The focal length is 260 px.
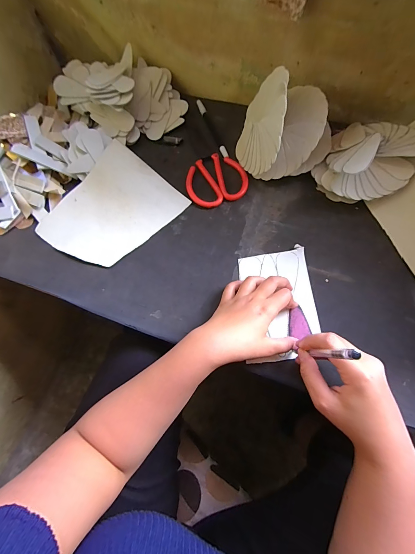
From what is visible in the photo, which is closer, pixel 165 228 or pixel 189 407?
pixel 165 228

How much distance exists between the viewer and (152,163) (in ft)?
1.501

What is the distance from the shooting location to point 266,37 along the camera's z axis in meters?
0.386

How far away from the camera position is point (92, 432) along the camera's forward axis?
295 millimetres

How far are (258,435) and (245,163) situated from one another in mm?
672

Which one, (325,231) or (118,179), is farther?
(118,179)

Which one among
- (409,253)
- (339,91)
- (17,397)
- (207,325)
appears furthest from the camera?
(17,397)

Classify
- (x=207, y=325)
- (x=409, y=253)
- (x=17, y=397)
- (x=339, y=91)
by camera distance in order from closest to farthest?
(x=207, y=325)
(x=409, y=253)
(x=339, y=91)
(x=17, y=397)

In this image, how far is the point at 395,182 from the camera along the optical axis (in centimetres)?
37.8

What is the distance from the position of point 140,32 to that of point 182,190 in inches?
11.01

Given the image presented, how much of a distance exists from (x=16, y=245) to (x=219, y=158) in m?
0.361

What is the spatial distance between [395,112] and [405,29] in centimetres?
11.0

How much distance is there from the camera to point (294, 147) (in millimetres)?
383

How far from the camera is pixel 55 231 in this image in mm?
415

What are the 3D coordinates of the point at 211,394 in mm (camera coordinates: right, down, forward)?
(11, 335, 747)

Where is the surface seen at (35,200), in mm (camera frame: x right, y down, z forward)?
(-285, -127, 432)

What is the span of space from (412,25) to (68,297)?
56.5 cm

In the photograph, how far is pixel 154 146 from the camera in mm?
475

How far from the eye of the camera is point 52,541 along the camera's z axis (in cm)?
19.7

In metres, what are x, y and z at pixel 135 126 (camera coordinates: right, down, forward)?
(-0.130, -0.271, 0.469)

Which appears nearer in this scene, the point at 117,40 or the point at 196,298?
the point at 196,298

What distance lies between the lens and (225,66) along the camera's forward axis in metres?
0.441

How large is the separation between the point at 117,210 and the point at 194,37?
305mm
